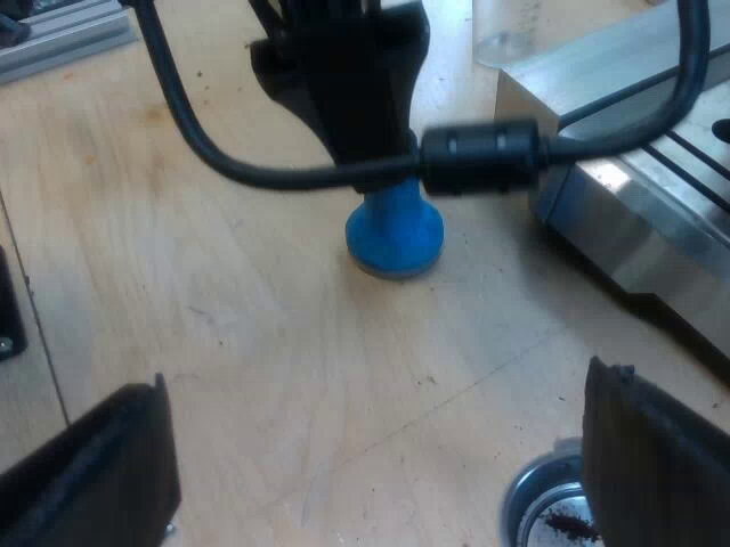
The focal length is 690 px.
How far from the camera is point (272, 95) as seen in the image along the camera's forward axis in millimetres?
219

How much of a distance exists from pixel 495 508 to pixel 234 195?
22.4 cm

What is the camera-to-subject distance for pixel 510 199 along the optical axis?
378mm

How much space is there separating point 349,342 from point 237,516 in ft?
0.300

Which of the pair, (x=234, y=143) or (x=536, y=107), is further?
(x=234, y=143)

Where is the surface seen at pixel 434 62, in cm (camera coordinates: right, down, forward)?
(4.0, -15.1, 47.0)

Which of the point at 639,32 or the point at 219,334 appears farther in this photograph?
the point at 639,32

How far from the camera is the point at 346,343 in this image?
1.062ft

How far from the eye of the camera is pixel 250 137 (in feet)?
1.404

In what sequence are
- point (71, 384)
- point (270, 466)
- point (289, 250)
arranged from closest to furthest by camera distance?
point (270, 466)
point (71, 384)
point (289, 250)

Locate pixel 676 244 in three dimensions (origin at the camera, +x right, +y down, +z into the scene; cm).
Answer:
(12.3, -1.7, 28.6)

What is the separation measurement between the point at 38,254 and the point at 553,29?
36.0 cm

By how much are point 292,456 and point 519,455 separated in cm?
9.3

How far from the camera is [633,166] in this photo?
12.12 inches

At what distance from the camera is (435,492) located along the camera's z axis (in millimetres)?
275

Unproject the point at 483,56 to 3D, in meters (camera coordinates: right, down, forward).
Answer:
(0.071, -0.151, 0.458)

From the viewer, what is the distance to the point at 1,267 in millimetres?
361

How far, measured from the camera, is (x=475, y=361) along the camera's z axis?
0.313 metres

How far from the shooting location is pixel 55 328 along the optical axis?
0.340m

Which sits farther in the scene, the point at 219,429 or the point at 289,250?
the point at 289,250

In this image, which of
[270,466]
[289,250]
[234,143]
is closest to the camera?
[270,466]

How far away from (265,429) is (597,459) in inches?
8.37
